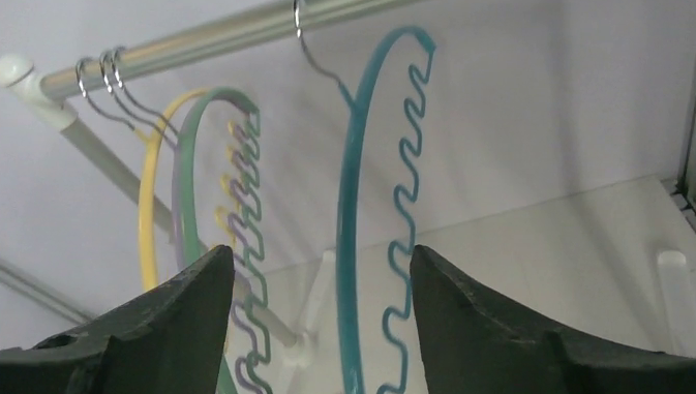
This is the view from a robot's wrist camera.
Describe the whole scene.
A pale rack with a horizontal bar stands against a plain light background. A yellow, a green and a greyish purple hanger are bunched near the left end of the bar, and a blue one hangs apart from them. Two dark gripper fingers reach in from the bottom, on either side of the blue hanger.
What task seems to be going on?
The gripper seems to be taking a blue hanger off a rack or hanging it there.
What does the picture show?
Colorful plastic hangers with wavy inner edges hang by metal hooks from a pale rack, with dark gripper fingers in the foreground.
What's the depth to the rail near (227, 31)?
235mm
